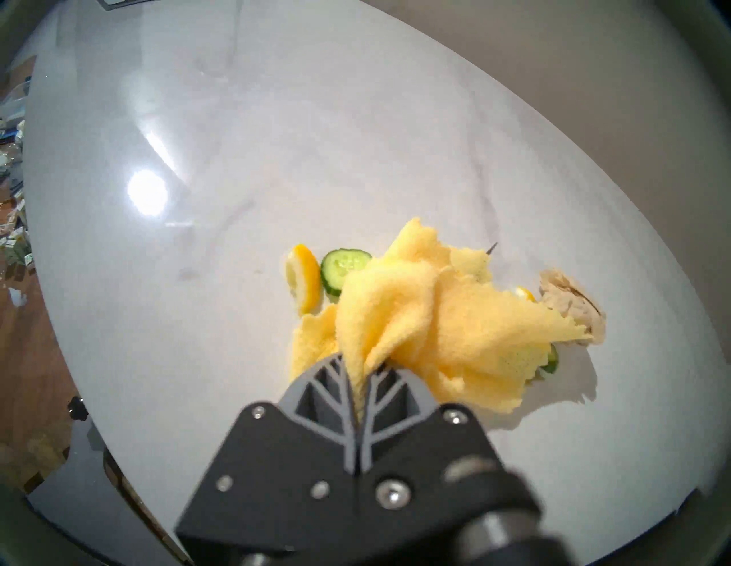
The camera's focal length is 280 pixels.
In terms of distance from the camera, does the kitchen counter at (237,165) exceed the spot at pixel (238,101)? Answer yes or no. no
Can you tell if the spot at pixel (339,357) is closer to the camera than the spot at pixel (536,347)? Answer yes or no. yes
How far from the camera would you say the spot at pixel (333,7) is, in millimetres? Reply in plain English. Relative to the camera, the spot at pixel (333,7) sits at a depth of 500 millimetres.
Would you say the spot at pixel (139,128) sits under 100 millimetres away from the camera? Answer yes or no. no
So is the spot at pixel (367,378) further from the camera than 120 millimetres, would you say? Answer yes or no. no
So is the spot at pixel (582,367) further from the camera than 70 millimetres, would you say? Answer yes or no. yes
